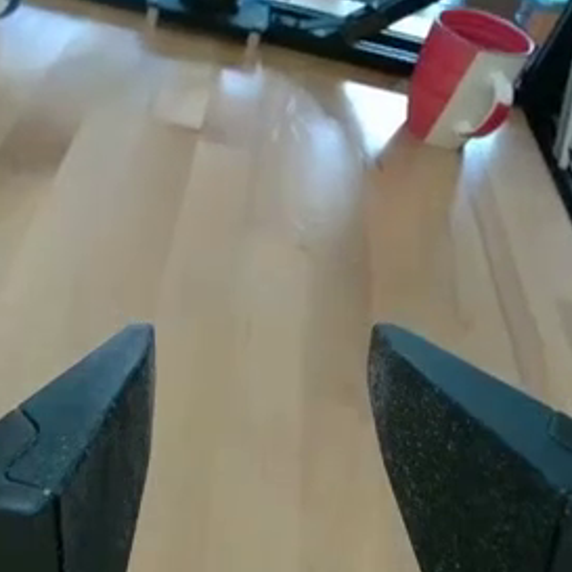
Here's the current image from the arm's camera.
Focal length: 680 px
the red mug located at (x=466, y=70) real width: 94 mm
